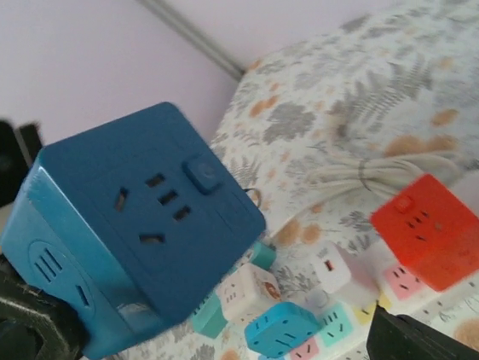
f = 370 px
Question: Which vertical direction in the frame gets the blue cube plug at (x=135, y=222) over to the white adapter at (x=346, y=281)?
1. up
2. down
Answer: 2.

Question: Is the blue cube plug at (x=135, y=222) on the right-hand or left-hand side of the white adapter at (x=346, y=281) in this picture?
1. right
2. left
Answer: 2.

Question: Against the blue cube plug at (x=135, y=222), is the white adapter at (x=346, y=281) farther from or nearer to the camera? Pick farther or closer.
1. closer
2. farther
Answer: 2.

